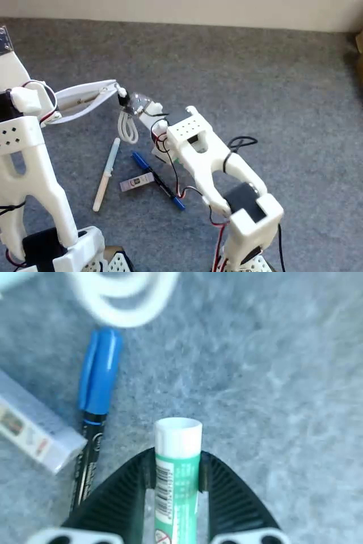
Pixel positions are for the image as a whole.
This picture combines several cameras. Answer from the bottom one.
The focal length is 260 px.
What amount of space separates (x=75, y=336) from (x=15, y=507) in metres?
0.106

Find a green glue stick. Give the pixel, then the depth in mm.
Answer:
(178, 441), 108 mm

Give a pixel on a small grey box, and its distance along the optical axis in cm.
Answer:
(34, 426), 11.3 cm

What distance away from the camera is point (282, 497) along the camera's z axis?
6.12 inches

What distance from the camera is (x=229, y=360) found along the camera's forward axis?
13.0 cm

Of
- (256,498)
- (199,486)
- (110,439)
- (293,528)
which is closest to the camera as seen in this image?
(256,498)

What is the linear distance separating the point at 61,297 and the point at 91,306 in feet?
0.045

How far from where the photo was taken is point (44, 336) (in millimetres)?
123

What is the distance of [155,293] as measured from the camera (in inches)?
4.69

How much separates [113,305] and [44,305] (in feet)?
0.103

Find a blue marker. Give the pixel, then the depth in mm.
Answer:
[98, 374], 121 mm

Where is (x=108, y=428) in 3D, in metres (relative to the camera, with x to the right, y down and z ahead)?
(-0.043, 0.011, 0.138)

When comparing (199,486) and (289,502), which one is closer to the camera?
(199,486)

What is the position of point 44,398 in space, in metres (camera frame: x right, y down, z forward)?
(-0.074, -0.005, 0.132)

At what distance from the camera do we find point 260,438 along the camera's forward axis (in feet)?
0.471

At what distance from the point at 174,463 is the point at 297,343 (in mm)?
85

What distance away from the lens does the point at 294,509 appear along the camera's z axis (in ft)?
0.520

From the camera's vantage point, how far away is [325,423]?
143mm

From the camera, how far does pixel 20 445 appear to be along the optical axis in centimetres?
11.6

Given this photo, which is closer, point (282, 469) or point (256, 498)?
point (256, 498)
